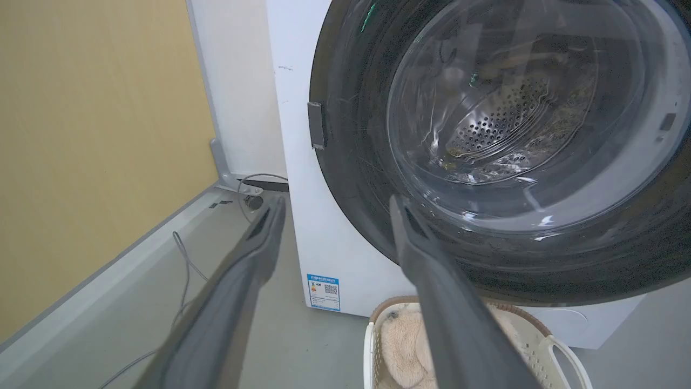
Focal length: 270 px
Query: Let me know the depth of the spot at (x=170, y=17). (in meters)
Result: Somewhere near 0.753m.
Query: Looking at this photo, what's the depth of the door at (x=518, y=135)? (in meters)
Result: About 0.388m.
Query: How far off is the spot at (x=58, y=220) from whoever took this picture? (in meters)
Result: Estimated at 0.568m.
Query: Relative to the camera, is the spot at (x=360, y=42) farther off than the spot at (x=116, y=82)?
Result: no
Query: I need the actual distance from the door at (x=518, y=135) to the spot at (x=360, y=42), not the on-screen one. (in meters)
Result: I'd say 0.271m.
